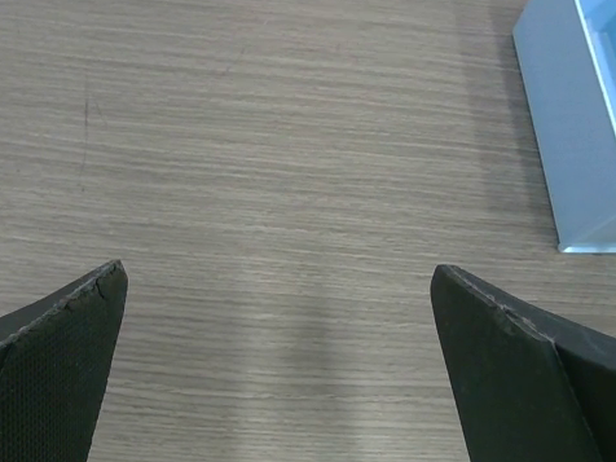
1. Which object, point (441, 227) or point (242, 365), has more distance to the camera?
Of point (441, 227) and point (242, 365), the more remote from the camera is point (441, 227).
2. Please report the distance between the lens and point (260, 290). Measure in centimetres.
Relative to the camera, point (260, 290) sits at a depth of 26.9 cm.
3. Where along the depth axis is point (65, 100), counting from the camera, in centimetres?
The distance from the camera to point (65, 100) comes out to 29.6 cm.
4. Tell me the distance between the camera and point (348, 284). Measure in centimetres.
From where the picture was taken, point (348, 284) is about 27.6 cm away.
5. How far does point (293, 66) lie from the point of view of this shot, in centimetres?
The z-distance from the camera to point (293, 66) is 32.4 cm.
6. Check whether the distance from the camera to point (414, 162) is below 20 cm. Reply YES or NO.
NO
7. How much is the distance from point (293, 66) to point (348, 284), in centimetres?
Measured point to point, point (293, 66) and point (348, 284) are 14.6 cm apart.
